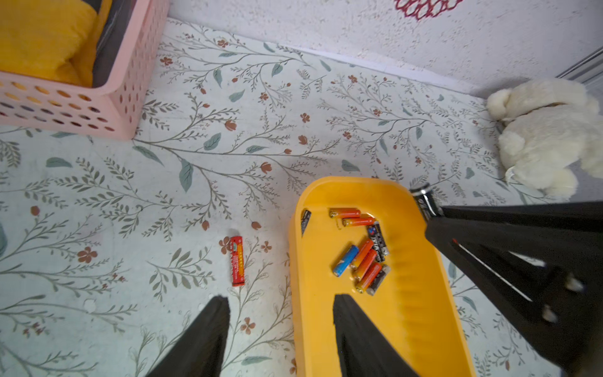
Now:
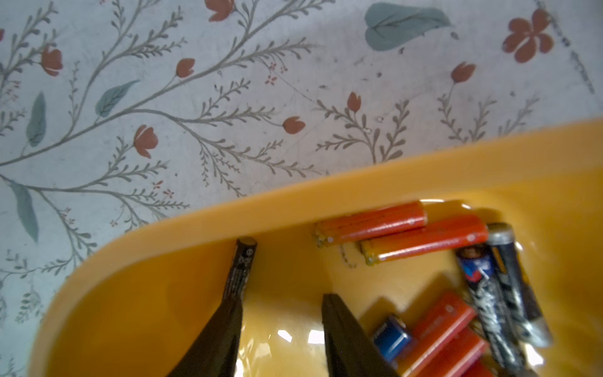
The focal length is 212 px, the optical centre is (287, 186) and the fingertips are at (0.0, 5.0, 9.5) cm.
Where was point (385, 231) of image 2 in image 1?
[349, 216]
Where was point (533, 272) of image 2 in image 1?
[383, 233]
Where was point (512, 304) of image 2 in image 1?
[381, 244]
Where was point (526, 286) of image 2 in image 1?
[382, 237]
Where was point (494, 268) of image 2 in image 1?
[376, 231]
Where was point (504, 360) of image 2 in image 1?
[381, 261]
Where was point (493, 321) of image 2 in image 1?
[377, 246]
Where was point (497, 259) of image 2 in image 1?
[376, 229]
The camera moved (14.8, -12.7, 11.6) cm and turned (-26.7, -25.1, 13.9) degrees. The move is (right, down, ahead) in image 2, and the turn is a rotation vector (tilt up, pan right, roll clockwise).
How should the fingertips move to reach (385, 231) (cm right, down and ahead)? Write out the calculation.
In image 1: (349, 216)
Lens distortion: small
With the camera's turn undone = (349, 216) rotated by (26.7, 25.1, -13.9) degrees = (479, 70)
Disparity in y = 70 - 231 = -161 px
Pixels from centre = 70 - 186 = -116 px
Depth = (focal length · move down - pixels from centre · move ahead) / disparity = (212 · (-12.7) - (-116) · 11.6) / (-161) = (-2692.4 - (-1345.6)) / (-161) = -1346.8 / (-161) = 8.4 cm
Right of the camera = (x - centre x) · depth / focal length = (385 - 287) · 8.4 / 212 = 3.9 cm
Down from the camera = (y - centre y) · depth / focal length = (231 - 186) · 8.4 / 212 = 1.8 cm
From the fingertips = (right, down, depth) - fingertips = (3.9, 1.8, 8.4) - (0.0, 5.0, 9.5) = (3.9, -3.2, -1.1) cm
Between the fingers? no
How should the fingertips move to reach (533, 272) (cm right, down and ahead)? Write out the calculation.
In image 1: (383, 233)
Lens distortion: small
With the camera's turn undone = (383, 233) rotated by (26.7, 25.1, -13.9) degrees = (543, 78)
Disparity in y = 78 - 272 = -194 px
Pixels from centre = 78 - 186 = -108 px
Depth = (focal length · move down - pixels from centre · move ahead) / disparity = (212 · (-12.7) - (-108) · 11.6) / (-194) = (-2692.4 - (-1252.8)) / (-194) = -1439.6 / (-194) = 7.4 cm
Right of the camera ≈ 8.7 cm
Down from the camera ≈ 2.8 cm
From the fingertips = (right, down, depth) - fingertips = (8.7, 2.8, 7.4) - (0.0, 5.0, 9.5) = (8.7, -2.2, -2.1) cm
Between the fingers? no
